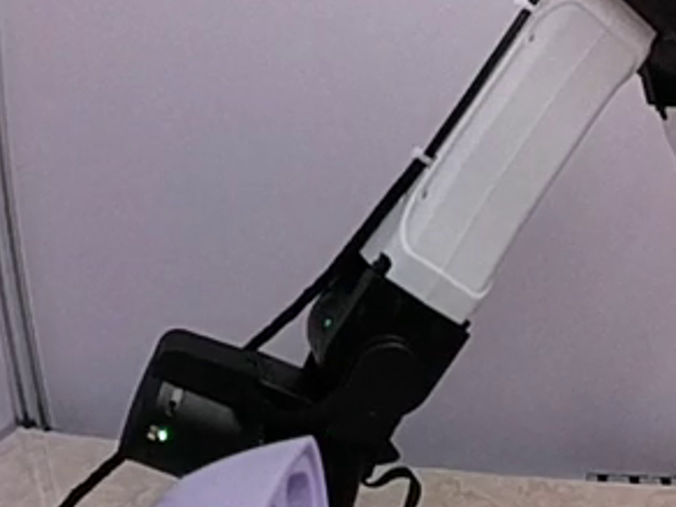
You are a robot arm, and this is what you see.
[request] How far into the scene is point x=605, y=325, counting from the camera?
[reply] 71.6 centimetres
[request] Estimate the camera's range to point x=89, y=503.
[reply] 67.6 centimetres
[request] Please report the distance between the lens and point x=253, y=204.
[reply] 79.8 centimetres
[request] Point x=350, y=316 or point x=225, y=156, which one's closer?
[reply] point x=350, y=316
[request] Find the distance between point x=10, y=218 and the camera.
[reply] 88.3 centimetres
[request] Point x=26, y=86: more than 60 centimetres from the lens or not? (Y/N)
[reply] Y
